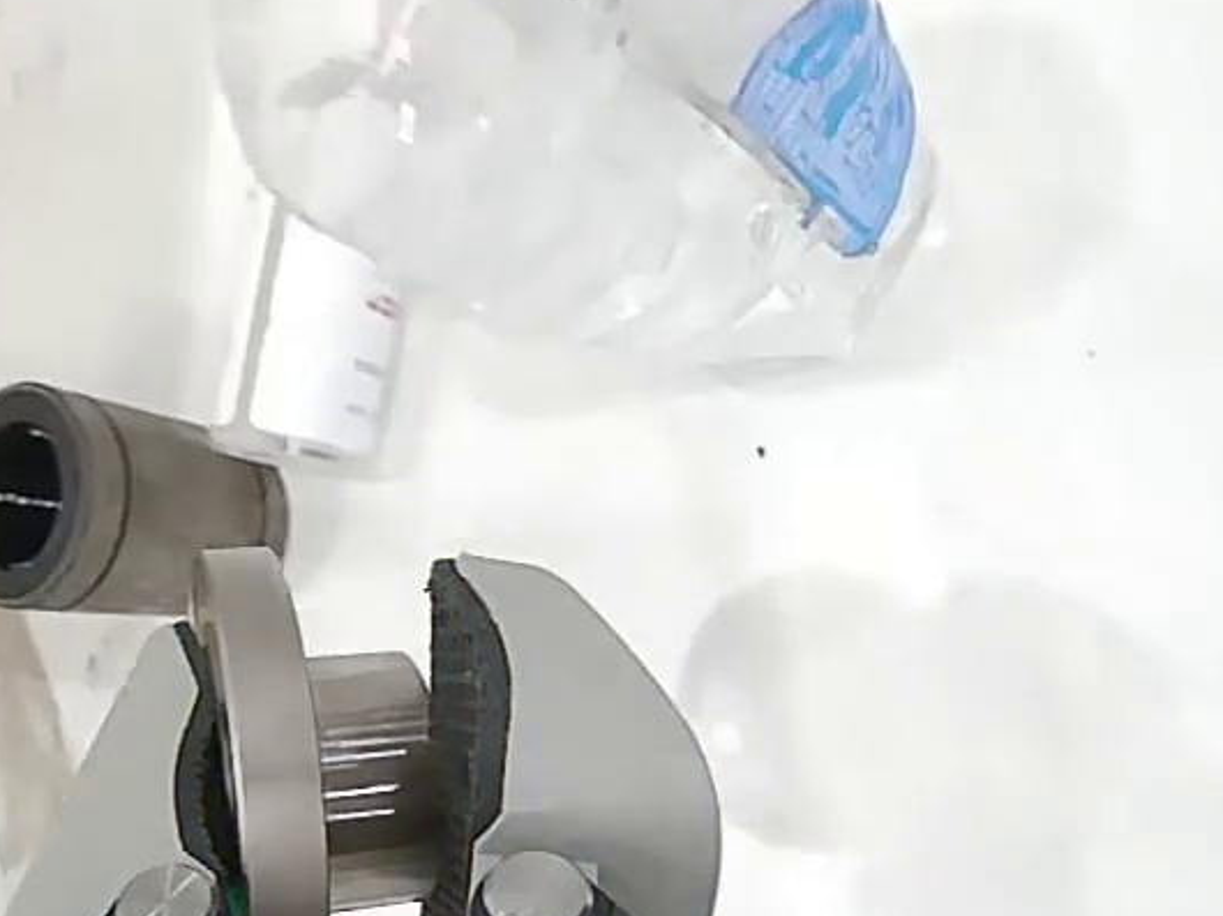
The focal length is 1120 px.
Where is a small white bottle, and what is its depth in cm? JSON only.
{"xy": [314, 356], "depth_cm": 25.3}
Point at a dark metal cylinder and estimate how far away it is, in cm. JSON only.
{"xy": [95, 504], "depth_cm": 24.1}
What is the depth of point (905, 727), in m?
0.21
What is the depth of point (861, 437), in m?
0.22
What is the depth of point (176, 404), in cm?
32.4
